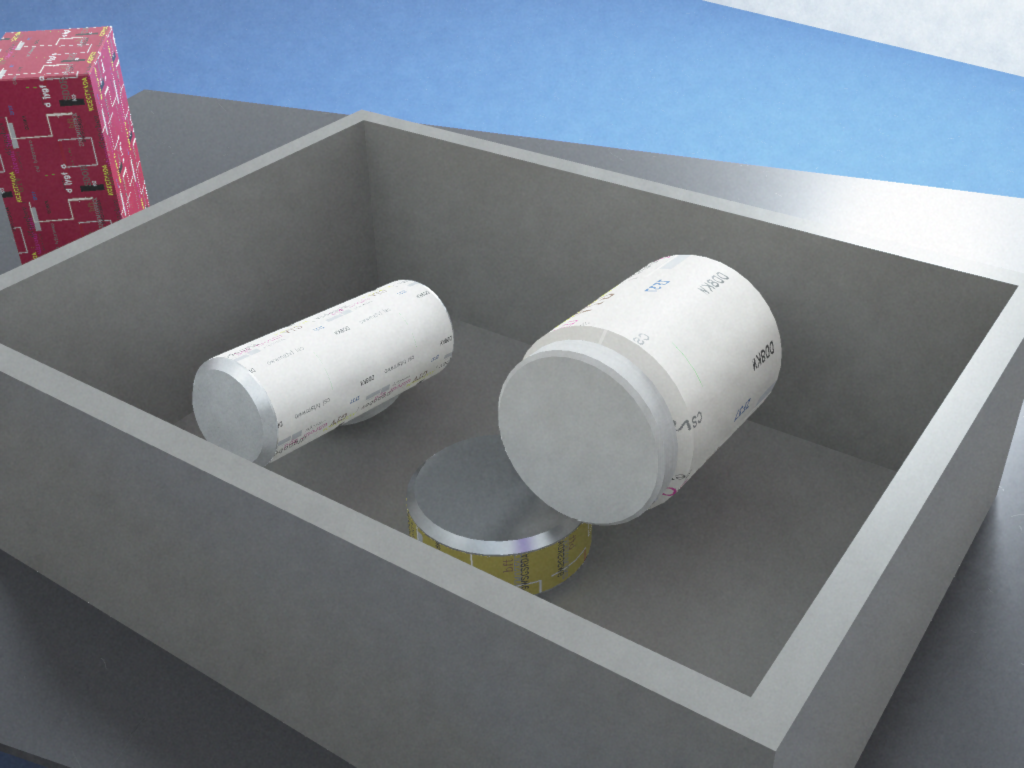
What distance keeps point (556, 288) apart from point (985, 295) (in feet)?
0.77

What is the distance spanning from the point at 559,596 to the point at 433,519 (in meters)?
0.07

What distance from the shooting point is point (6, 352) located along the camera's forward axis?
463mm

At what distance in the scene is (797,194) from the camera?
86.2cm

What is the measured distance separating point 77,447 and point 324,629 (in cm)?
12.8

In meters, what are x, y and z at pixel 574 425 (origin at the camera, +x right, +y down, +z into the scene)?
(0.025, 0.017, 0.457)

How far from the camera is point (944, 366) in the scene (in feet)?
1.75

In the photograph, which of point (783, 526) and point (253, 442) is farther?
point (783, 526)

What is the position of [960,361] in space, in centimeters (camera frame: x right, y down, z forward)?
(20.8, -1.0, 52.7)

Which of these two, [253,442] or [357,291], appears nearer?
[253,442]

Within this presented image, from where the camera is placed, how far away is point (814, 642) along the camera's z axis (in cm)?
32.4

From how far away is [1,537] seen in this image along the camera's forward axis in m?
0.54

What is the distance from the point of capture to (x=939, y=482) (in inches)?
15.31

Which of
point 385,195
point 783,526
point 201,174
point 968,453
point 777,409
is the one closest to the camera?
point 968,453

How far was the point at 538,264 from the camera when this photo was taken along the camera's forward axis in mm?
649

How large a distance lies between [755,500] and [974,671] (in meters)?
0.13

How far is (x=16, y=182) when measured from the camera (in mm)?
675
